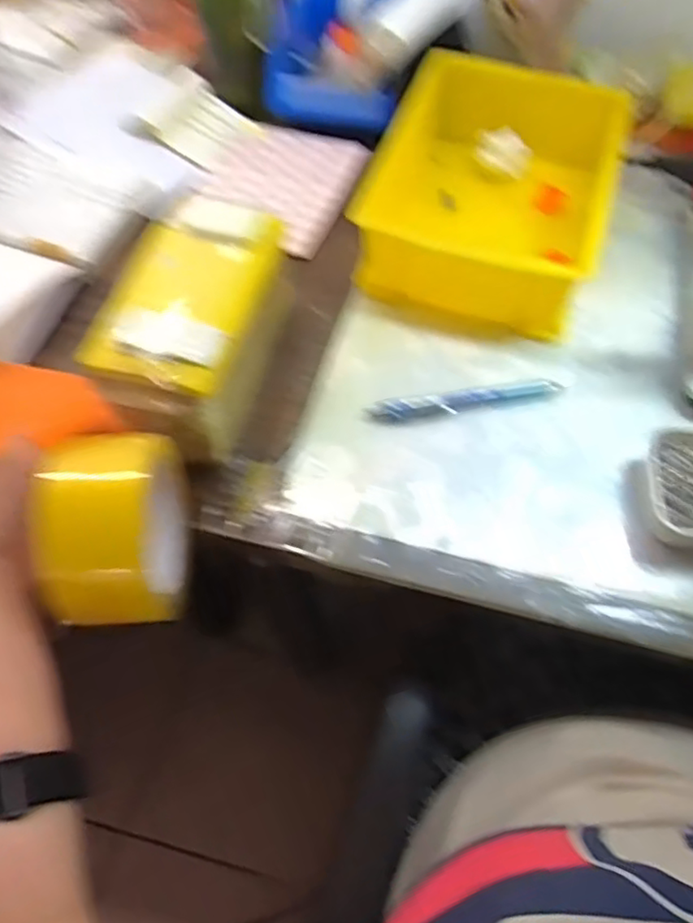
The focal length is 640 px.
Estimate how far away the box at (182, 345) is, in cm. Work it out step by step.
Edge pixels: (251, 208), (141, 429)
Actual size ≈ 17.0 cm
Apparent size = sqrt((251 - 141)^2 + (429 - 208)^2) = 247 px
Depth = focal length * actual size / apparent size = 640 * 17.0 / 247 = 44.0 cm
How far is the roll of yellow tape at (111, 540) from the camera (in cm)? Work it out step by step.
Edge pixels: (113, 433), (113, 625)
Actual size ≈ 10.6 cm
Apparent size = 625 - 433 = 192 px
Depth = focal length * actual size / apparent size = 640 * 10.6 / 192 = 35.3 cm
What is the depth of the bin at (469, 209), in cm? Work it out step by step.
Edge pixels: (517, 65), (453, 325)
Actual size ≈ 22.1 cm
Apparent size = sqrt((517 - 453)^2 + (325 - 65)^2) = 268 px
Depth = focal length * actual size / apparent size = 640 * 22.1 / 268 = 52.8 cm
